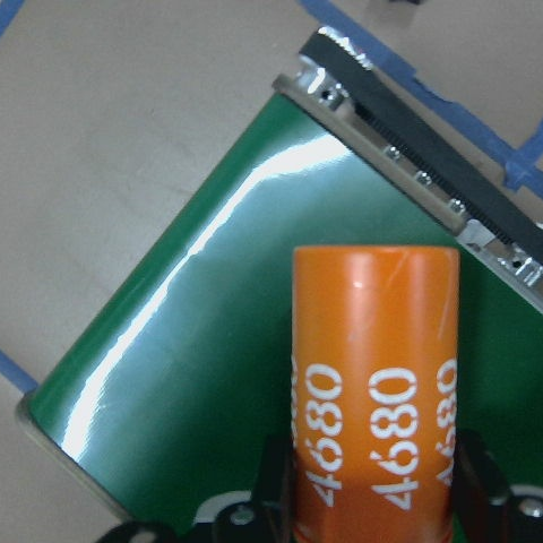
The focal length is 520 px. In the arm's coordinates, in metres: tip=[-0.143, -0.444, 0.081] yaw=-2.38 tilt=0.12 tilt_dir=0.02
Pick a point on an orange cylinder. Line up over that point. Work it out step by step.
Orange cylinder: pixel (375, 308)
Where the gripper would land: (369, 461)
Error right in the image: about 0.003 m
Error up in the image: about 0.050 m
Image right, in the arm's axes = (cos(yaw), sin(yaw)) = (cos(-2.38), sin(-2.38)) = (-0.724, -0.690)
Image up, in the arm's axes = (-sin(yaw), cos(yaw)) = (0.690, -0.724)
Move = error right * image right + error up * image up = 0.003 * (-0.724, -0.690) + 0.050 * (0.690, -0.724) = (0.032, -0.038) m
Target = tip + move = (-0.143, -0.444) + (0.032, -0.038) = (-0.111, -0.482) m
Distance to move = sqrt(0.032^2 + (-0.038)^2) = 0.050 m
Already lined up (within 0.02 m)? 0.050 >= 0.02, so no
